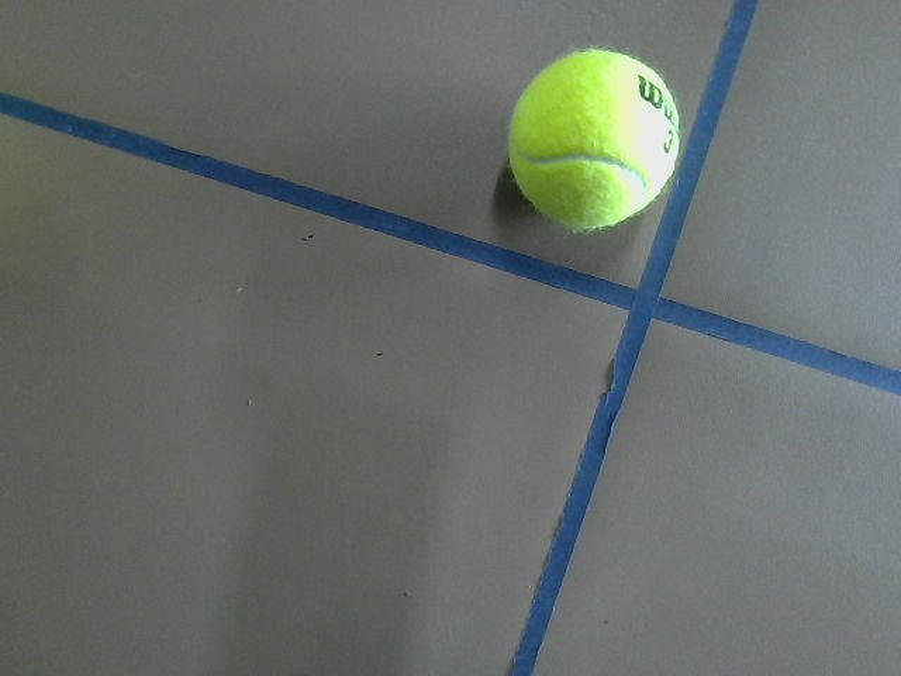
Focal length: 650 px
What's the minimum gripper opening that fits around the ball in cm? Digits only.
6.5

